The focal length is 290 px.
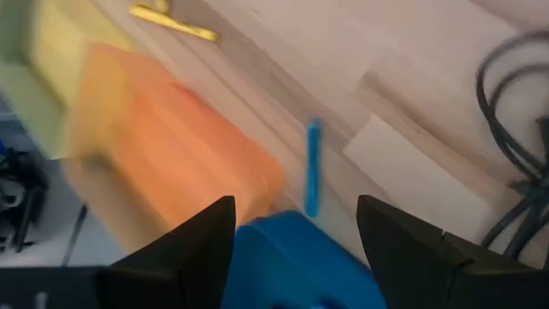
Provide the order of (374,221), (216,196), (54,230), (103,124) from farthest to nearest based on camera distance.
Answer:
(54,230) > (103,124) > (216,196) > (374,221)

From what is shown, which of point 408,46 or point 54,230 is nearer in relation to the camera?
point 408,46

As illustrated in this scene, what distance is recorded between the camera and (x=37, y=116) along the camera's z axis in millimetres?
431

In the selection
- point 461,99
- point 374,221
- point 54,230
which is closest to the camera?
point 374,221

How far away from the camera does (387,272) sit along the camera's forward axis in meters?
0.084

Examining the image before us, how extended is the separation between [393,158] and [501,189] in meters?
0.072

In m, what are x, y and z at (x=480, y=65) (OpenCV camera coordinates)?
(0.136, -0.059, 0.193)

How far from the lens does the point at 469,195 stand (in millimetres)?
205

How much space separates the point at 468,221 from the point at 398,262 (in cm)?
16.7

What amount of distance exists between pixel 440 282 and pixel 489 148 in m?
0.175

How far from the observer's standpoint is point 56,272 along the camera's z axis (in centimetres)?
3.4

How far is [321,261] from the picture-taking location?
23.7cm

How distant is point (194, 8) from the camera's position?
1.014 feet

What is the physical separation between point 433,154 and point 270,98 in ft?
0.481

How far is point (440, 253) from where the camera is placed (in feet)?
0.208

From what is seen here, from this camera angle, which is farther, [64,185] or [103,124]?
[64,185]

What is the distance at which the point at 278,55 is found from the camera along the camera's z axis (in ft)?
0.877

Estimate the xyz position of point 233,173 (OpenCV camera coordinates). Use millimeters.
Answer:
(-44, 20, 312)

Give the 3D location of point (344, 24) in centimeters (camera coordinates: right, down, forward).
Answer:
(5.6, -10.3, 23.4)

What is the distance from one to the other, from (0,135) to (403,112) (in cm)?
307.0

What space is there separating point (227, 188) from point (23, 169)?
10.244ft

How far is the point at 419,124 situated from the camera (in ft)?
0.709

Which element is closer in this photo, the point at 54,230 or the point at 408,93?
the point at 408,93
